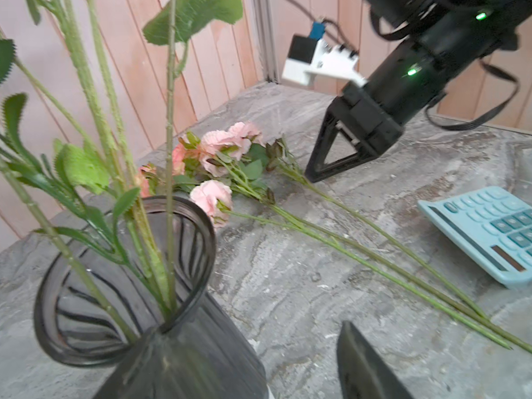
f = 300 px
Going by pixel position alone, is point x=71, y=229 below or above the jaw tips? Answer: above
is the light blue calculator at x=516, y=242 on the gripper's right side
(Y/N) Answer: Y
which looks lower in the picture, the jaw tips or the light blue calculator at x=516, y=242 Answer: the jaw tips
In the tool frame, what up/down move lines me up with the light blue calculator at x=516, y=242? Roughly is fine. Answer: down by 0.13 m
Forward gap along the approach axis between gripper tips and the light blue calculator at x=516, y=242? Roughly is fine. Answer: 0.20 m
